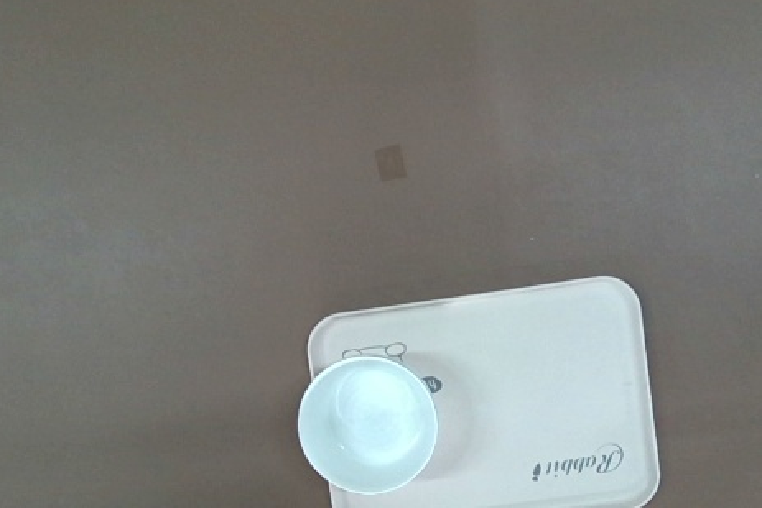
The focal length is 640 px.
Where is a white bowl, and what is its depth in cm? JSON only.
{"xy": [366, 410], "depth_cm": 57.8}
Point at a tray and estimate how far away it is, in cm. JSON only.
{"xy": [535, 374], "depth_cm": 58.5}
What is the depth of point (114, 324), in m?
0.594
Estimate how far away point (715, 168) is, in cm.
56.9
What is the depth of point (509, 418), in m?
0.589
